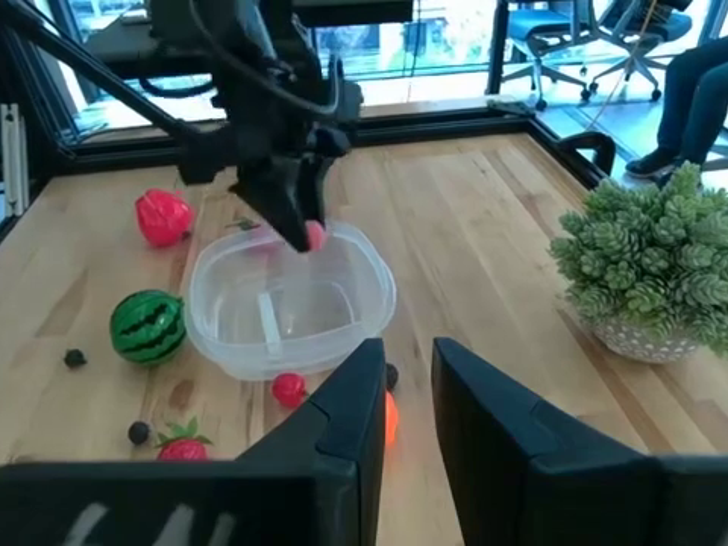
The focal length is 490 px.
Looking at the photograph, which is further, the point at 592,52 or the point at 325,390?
the point at 592,52

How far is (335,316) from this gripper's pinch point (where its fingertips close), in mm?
347

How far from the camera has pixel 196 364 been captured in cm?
41.7

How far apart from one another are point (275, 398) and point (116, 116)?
0.669m

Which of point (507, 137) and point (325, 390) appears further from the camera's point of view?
point (507, 137)

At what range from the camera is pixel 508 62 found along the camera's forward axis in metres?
3.501

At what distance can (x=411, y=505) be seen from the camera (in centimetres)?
32.4

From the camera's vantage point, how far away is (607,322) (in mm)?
373

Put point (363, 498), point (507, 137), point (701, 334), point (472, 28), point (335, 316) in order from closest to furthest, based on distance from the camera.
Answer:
point (363, 498) → point (701, 334) → point (335, 316) → point (507, 137) → point (472, 28)

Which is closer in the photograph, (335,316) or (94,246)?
(335,316)

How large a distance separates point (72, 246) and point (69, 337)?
166mm

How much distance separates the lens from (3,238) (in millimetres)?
592

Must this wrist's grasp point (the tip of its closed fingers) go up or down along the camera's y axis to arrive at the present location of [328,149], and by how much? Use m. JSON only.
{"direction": "up", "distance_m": 0.116}

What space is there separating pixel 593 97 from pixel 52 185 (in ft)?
11.902

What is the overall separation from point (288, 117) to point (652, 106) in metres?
3.771

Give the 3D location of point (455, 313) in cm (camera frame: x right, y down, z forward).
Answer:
(8.5, 3.7, 45.6)

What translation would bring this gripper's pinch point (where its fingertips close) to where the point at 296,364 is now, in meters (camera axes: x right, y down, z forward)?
(-0.063, 0.052, 0.268)

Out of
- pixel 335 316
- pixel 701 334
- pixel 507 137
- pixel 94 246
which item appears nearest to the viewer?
pixel 701 334

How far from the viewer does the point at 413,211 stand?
602 mm

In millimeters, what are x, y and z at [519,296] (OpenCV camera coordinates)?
(149, 22, 470)

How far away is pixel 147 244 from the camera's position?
0.567 meters

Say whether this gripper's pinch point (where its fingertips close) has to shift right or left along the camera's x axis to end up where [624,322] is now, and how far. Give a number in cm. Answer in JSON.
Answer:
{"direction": "right", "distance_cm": 18.0}

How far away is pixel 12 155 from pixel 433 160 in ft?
1.870

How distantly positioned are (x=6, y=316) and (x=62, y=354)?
9.8 centimetres

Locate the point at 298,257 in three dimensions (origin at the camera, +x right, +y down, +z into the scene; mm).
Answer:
(-66, -16, 493)

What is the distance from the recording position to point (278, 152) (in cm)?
35.7

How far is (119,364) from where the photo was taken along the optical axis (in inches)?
16.52
